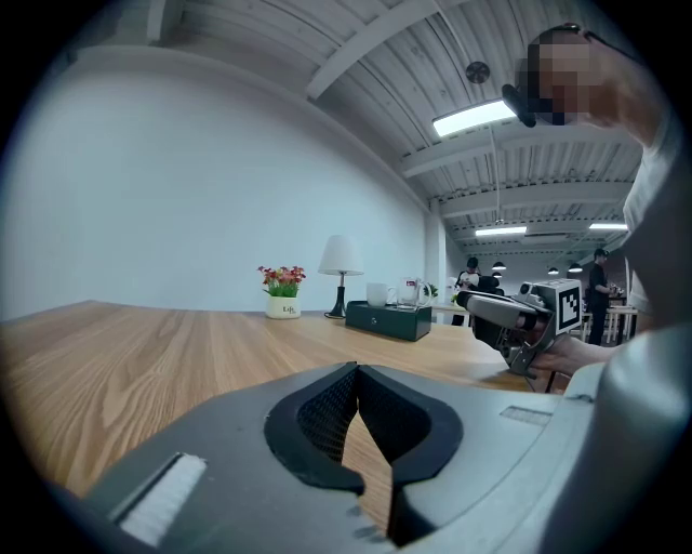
Calculate the distance from the spot at [313, 222] to the spot at [479, 219]. Use meters. Reply in plain English.
=> Straight-line distance, the spot at [313, 222] to the spot at [479, 219]: 4.76 m.
Pick the nearer of the spot at [287, 144] and the spot at [402, 295]. Use a full sentence.
=> Comparing how far the spot at [287, 144] and the spot at [402, 295] are from the camera, the nearer is the spot at [402, 295].
Is the spot at [313, 222] set back farther from the camera than the spot at [449, 271]? (Y/N)
=> N
Where along the depth axis is the spot at [317, 205], counting from the camera? Use meters. Use a full sentence.
=> The camera is separated from the spot at [317, 205] by 1.36 m.
Say whether the spot at [479, 219] is located less than 8 m from the camera that shot this. (Y/N)
=> Y
Camera distance of the spot at [403, 144]? Use meters. Use a full sentence.
=> The range from the camera to the spot at [403, 144] is 2.07 m.
